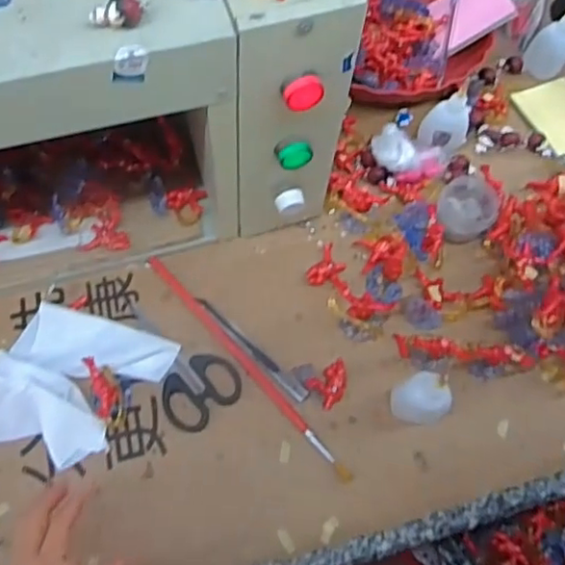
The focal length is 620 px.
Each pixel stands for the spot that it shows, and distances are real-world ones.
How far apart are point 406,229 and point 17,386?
0.38 metres

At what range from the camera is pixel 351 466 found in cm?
54.4

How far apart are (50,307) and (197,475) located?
204 millimetres

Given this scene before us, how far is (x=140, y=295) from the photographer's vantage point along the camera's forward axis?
0.59 metres

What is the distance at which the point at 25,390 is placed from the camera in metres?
0.54

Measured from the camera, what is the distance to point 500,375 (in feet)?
1.89

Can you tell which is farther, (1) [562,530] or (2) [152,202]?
(1) [562,530]

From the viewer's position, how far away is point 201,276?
0.61 meters

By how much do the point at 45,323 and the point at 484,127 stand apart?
1.639ft

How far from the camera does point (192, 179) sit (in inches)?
23.52

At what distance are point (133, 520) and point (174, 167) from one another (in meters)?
0.31

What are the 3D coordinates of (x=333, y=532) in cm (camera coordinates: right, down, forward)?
(4.0, 19.8, 52.6)

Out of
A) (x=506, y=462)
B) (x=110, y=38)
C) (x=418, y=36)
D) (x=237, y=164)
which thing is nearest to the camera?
(x=110, y=38)

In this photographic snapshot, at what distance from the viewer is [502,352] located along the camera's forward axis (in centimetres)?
54.1

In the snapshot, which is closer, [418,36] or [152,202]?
[152,202]

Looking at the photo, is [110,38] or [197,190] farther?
[197,190]

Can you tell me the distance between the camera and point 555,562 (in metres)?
0.73

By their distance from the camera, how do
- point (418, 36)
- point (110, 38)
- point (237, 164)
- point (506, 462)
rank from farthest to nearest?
point (418, 36) > point (506, 462) > point (237, 164) > point (110, 38)

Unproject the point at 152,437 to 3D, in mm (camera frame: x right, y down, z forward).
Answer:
(-112, 131, 543)

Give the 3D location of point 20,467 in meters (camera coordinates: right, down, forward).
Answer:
(-0.219, 0.153, 0.528)

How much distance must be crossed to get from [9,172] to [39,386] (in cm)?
19.2

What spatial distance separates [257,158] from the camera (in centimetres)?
49.2

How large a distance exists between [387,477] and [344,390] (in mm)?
77
